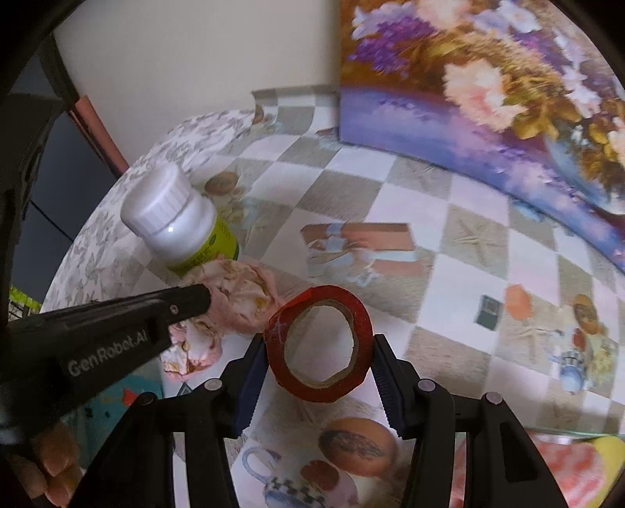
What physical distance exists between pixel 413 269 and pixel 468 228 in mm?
73

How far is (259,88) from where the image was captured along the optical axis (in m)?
0.345

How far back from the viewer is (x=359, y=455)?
0.397ft

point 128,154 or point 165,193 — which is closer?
point 165,193

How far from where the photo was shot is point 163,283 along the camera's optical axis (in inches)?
8.27

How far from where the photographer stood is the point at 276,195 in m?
0.236

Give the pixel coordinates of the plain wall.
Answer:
(195,59)

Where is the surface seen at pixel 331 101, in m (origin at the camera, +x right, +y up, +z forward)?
(0.021, 0.240, 0.269)

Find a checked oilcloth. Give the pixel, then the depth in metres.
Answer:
[395, 184], 0.218 metres

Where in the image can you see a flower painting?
(488, 78)

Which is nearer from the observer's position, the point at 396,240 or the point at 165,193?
the point at 165,193

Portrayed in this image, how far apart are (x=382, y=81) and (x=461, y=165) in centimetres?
12.4

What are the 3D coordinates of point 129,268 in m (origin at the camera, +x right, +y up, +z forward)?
(-0.232, 0.009, 0.233)

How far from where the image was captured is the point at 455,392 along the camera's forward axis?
128 millimetres

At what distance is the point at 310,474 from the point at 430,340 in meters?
0.123

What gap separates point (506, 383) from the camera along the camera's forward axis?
12.0cm

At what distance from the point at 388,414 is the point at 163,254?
0.157 meters

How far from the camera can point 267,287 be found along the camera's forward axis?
0.164m

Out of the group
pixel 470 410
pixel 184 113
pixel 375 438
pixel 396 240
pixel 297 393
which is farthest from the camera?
pixel 184 113

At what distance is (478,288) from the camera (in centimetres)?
15.6
